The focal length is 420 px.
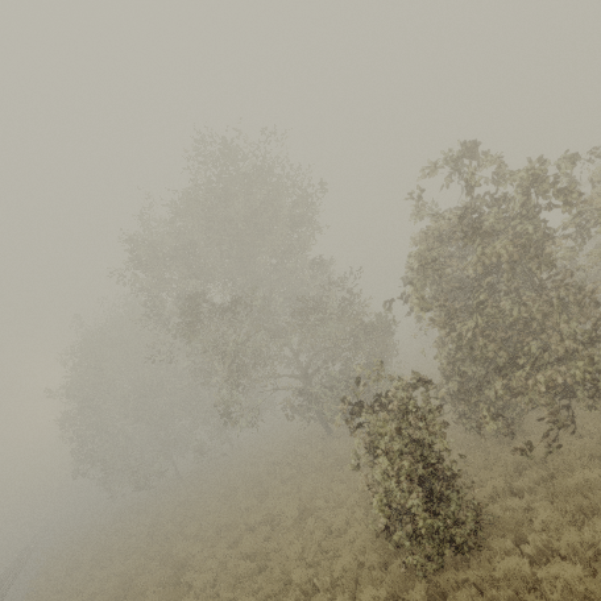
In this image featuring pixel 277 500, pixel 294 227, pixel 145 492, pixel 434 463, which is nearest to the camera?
pixel 434 463

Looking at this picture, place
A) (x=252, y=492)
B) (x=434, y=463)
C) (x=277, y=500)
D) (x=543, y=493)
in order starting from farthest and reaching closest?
(x=252, y=492), (x=277, y=500), (x=543, y=493), (x=434, y=463)

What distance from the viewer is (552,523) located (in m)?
7.32

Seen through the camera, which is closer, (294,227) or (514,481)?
(514,481)

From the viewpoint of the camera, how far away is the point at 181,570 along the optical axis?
47.5 feet

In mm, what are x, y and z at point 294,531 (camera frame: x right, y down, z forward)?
(-220, 7341, 12742)

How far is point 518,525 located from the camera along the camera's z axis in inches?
316

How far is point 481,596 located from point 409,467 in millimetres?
2689

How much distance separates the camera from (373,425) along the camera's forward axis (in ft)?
29.1

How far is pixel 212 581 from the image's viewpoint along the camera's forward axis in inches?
484

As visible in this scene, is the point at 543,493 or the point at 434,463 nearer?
the point at 434,463

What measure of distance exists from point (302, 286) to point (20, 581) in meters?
27.9

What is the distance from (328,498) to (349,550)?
16.8 ft

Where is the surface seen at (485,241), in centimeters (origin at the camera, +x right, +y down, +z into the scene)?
(429, -132, 1046)

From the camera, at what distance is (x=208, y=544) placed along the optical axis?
50.9 ft

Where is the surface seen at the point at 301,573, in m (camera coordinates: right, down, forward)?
(-0.01, 6.47, 9.43)

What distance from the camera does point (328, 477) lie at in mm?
16490

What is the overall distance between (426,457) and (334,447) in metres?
15.1

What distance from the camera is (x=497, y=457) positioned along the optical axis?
11711 millimetres

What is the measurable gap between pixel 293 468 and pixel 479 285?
13910mm

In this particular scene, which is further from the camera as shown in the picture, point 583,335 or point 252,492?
point 252,492

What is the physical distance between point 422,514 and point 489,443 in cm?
692
